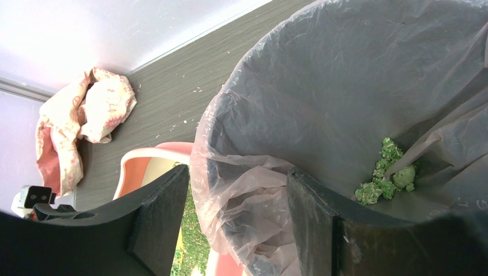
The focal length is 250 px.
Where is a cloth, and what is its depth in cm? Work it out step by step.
Location: (85, 110)
Opposite edges: (39, 171), (113, 73)
Span in the image = sqrt((113 - 39)^2 + (171 - 73)^2) = 123 px
Real span ≈ 35.1 cm
Distance = focal length * real span / span in the image = 250 * 35.1 / 123 = 71.3 cm
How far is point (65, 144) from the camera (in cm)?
68.9
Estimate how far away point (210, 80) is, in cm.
57.6
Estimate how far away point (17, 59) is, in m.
0.66
